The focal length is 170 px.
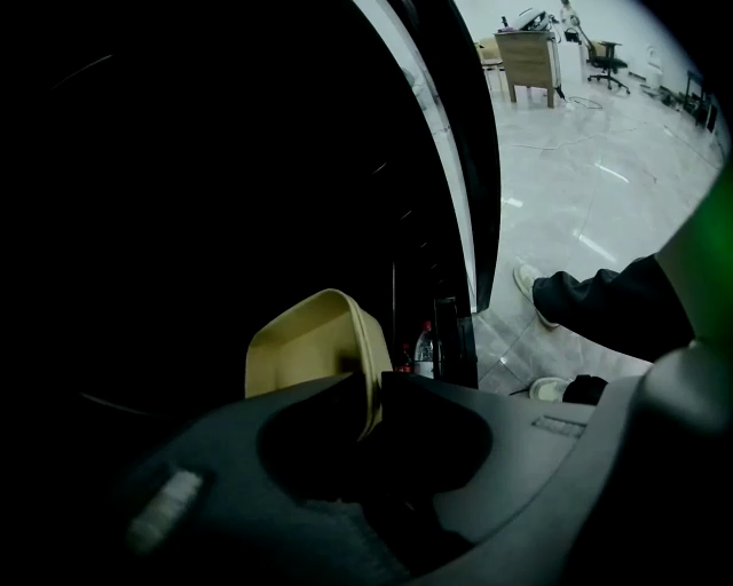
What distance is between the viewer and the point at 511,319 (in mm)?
547

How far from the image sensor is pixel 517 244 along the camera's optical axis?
61.5 centimetres

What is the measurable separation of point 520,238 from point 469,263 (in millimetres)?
570

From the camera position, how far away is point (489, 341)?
567 mm

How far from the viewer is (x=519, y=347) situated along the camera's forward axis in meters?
0.499

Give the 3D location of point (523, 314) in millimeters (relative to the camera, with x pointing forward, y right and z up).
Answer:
(526, 592, -95)

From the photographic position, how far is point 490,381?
0.512m

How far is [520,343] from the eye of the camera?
500 millimetres

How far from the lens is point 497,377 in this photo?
0.505m

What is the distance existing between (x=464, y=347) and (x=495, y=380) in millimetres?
172

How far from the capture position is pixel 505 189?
0.715 meters

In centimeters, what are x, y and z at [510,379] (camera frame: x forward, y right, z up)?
(47.7, 50.9, -32.5)

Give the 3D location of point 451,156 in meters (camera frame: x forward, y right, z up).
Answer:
(0.150, 0.090, 0.146)

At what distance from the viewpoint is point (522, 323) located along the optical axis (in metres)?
0.518
